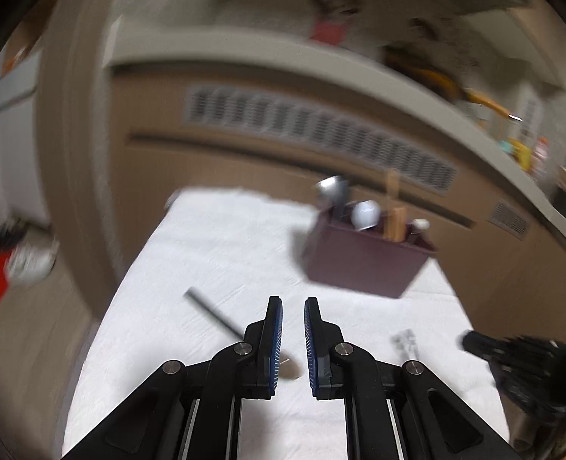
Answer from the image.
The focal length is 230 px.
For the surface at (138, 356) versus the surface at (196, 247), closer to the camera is the surface at (138, 356).
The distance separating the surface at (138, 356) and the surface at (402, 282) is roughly 0.364 m.
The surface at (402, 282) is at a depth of 0.318 m.
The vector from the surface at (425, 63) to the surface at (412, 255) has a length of 0.545 m.
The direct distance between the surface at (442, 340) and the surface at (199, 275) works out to 0.386 m.
